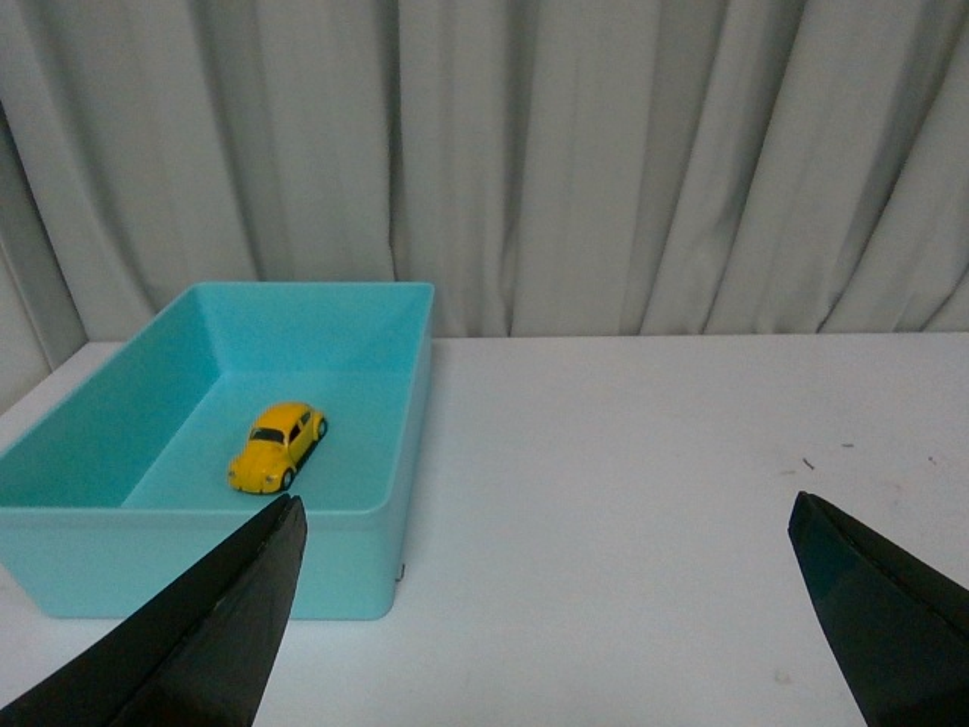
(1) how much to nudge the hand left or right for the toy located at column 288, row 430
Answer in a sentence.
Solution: To line the gripper up with the toy located at column 288, row 430, it needs to move 15.6 centimeters left.
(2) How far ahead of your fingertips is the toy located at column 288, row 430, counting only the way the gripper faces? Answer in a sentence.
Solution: The remaining forward travel before the fingers are even with the toy located at column 288, row 430 is 29.6 centimeters.
